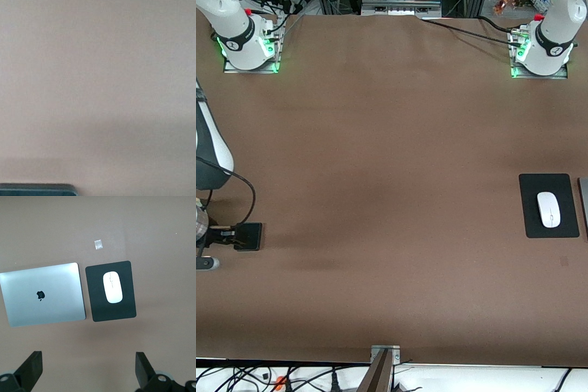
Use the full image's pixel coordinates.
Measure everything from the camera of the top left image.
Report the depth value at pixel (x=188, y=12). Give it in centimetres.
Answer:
~30.6 centimetres.
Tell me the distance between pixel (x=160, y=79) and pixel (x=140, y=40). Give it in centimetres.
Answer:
~3.5 centimetres.
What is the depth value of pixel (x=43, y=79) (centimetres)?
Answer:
~29.0 centimetres.
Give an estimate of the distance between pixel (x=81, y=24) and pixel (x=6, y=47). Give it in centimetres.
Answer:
~6.3 centimetres.
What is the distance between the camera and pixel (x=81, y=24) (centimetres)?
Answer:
~29.3 centimetres.
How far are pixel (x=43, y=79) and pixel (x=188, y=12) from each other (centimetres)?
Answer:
~12.8 centimetres.
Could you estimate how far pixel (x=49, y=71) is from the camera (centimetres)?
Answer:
~29.1 centimetres.
